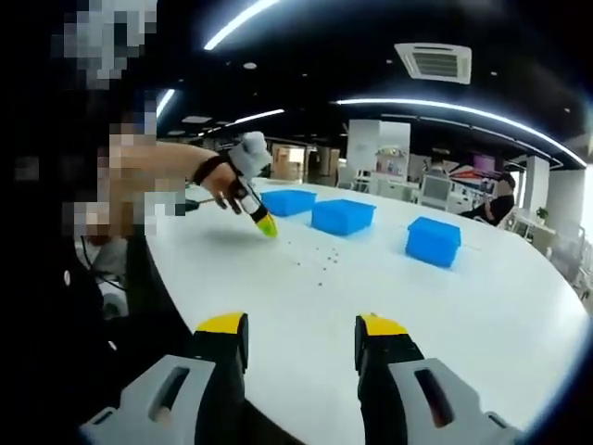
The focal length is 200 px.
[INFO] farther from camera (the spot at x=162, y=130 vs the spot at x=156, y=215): the spot at x=162, y=130
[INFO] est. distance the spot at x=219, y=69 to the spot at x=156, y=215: 3.5 metres
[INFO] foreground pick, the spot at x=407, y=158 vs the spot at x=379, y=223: the spot at x=379, y=223
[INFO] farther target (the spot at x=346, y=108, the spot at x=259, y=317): the spot at x=346, y=108
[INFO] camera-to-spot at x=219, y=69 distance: 2.4 metres
